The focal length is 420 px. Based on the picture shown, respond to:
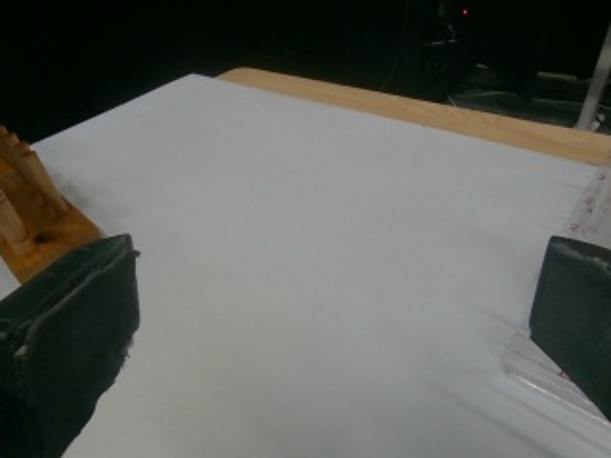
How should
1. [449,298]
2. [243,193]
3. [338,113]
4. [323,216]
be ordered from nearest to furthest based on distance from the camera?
[449,298] → [323,216] → [243,193] → [338,113]

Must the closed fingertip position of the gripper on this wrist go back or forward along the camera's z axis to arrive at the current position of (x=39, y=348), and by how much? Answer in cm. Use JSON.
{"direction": "back", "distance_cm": 5.6}

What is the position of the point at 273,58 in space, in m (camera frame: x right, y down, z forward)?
(-0.126, -0.678, 1.638)

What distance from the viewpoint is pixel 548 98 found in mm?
1800

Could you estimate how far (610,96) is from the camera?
169.7 centimetres

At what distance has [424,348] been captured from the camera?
232 millimetres

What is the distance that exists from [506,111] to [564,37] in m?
0.424

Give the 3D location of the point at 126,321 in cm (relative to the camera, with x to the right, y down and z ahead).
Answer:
(-3.5, 1.8, 8.0)

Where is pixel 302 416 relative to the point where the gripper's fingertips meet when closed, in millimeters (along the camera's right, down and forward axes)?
(-6, 88, 96)

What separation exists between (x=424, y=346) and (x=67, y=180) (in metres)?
0.389

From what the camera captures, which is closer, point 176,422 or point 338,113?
point 176,422

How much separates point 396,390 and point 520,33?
1715mm

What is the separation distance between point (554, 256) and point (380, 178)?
0.949 ft

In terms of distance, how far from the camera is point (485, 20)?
1836 millimetres

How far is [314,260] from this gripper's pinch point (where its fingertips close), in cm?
18.2

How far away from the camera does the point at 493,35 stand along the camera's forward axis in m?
1.776

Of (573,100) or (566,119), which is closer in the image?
(566,119)

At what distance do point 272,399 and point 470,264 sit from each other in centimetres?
15.4

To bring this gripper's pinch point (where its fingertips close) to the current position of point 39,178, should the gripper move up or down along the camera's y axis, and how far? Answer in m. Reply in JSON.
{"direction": "up", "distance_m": 0.048}

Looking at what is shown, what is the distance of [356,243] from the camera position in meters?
0.303

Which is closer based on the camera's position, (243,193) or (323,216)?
(323,216)

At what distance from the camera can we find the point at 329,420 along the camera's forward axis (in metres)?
0.205

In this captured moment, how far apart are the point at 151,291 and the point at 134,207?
116 millimetres

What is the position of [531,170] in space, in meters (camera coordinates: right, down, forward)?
(0.187, -0.048, 0.348)

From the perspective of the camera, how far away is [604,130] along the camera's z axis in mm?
1505

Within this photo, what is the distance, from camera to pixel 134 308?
0.083 metres

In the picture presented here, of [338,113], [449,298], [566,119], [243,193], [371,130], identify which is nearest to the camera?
[449,298]
